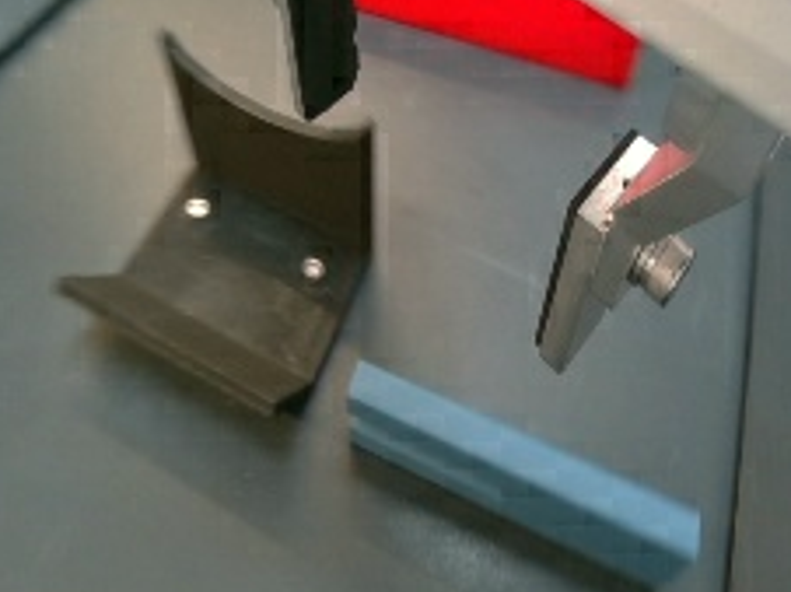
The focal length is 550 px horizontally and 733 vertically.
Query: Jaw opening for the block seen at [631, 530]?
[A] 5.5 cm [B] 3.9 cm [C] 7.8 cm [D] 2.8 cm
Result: B
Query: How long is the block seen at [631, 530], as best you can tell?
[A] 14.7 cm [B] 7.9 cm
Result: A
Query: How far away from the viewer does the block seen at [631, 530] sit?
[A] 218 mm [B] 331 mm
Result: A
